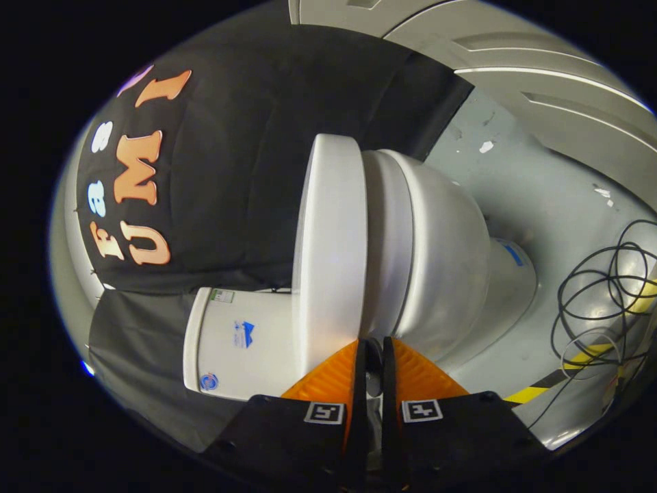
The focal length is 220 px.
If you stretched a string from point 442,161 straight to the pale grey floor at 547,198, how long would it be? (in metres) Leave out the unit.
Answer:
0.566
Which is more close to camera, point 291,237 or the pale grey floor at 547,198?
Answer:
pale grey floor at 547,198
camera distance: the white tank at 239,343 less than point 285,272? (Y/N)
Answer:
Y
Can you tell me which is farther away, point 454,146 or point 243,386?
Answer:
point 454,146
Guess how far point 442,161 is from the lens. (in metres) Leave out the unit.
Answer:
0.803
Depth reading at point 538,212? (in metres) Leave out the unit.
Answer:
0.346
